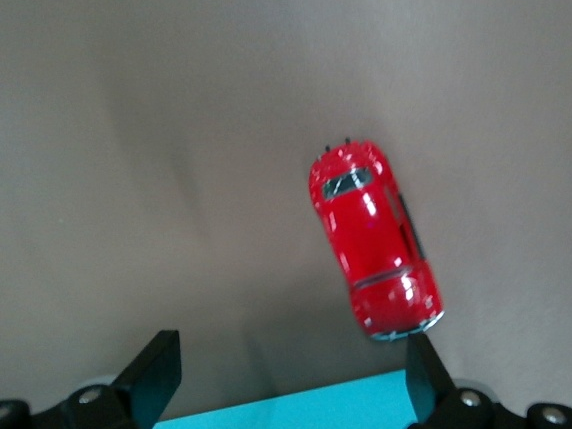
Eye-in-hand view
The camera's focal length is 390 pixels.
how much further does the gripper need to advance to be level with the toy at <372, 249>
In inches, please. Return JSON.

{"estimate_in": 0.9}

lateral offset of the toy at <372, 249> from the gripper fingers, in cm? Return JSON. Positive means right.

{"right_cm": 3.5}

